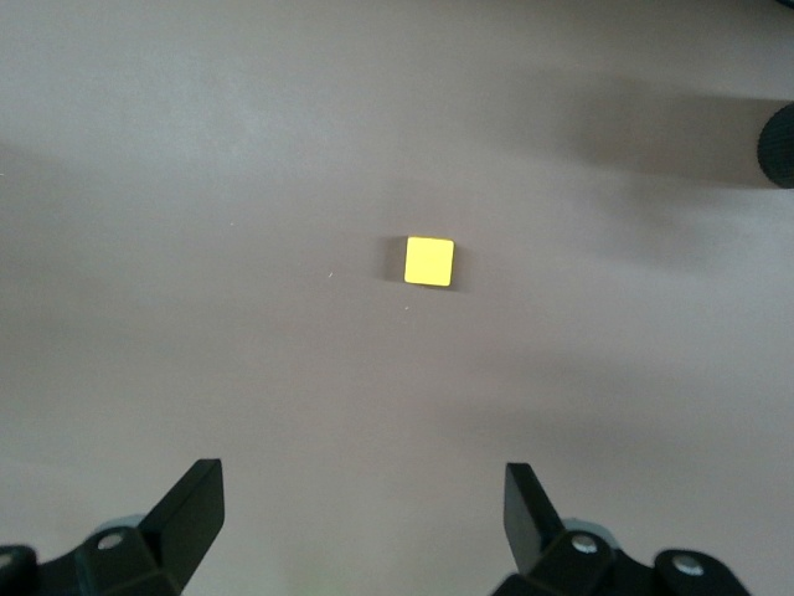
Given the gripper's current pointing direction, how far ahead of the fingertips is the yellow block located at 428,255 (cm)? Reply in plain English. The yellow block located at 428,255 is 37.7cm ahead.
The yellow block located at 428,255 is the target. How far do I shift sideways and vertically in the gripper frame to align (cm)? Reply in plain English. It's 4.6cm right and 6.6cm up.
